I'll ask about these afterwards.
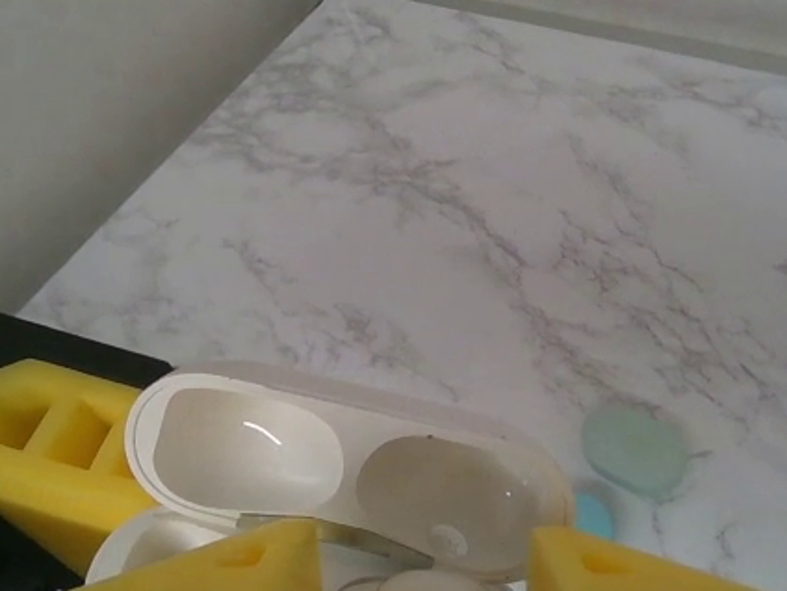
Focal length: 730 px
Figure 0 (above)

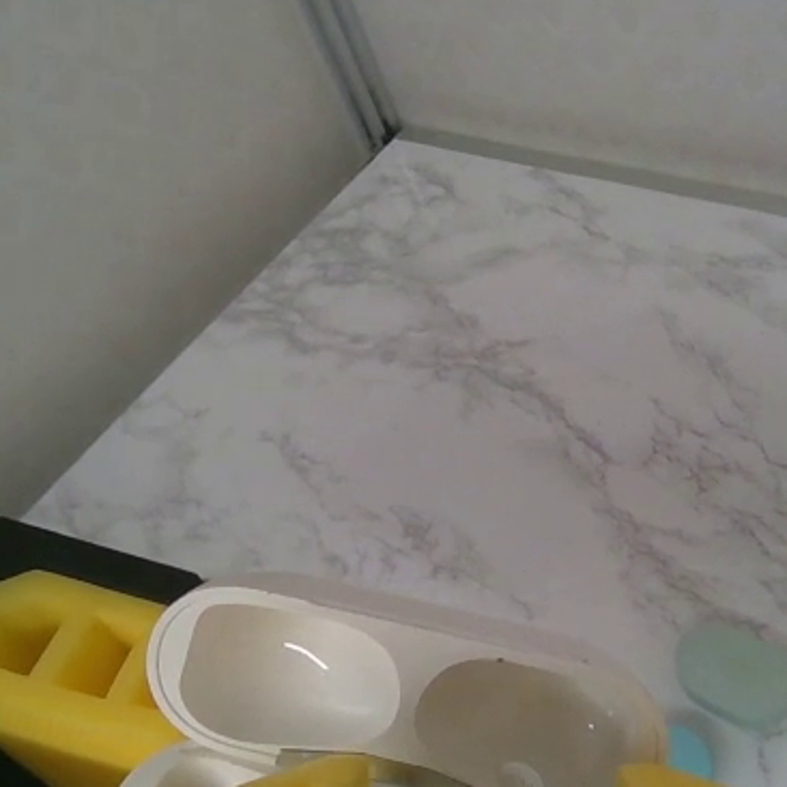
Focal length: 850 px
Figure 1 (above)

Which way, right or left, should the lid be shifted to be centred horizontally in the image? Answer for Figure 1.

right

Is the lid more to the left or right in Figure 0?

left

